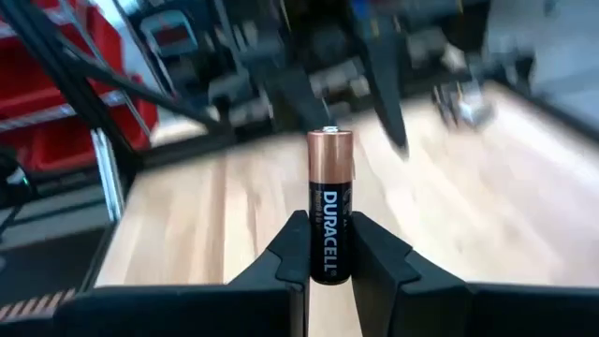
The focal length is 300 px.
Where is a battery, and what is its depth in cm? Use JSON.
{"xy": [329, 140], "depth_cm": 8.9}
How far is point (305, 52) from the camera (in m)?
0.21
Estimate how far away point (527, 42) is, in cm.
244.3
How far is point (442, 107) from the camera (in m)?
0.55
